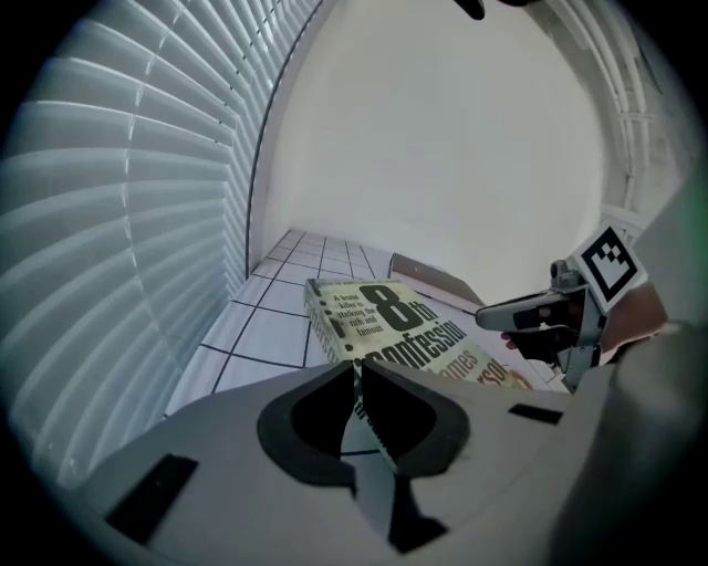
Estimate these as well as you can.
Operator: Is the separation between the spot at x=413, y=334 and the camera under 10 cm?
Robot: No
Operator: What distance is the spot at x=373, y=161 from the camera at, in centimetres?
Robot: 43.4 cm from the camera.
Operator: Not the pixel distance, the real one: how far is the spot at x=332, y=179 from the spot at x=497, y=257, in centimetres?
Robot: Best guess: 80.4 cm.
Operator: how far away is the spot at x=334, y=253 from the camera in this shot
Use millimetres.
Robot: It's about 404 mm away.
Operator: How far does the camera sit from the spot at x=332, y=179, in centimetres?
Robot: I'd estimate 44.3 cm.
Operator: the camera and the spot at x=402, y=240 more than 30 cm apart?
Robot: Yes
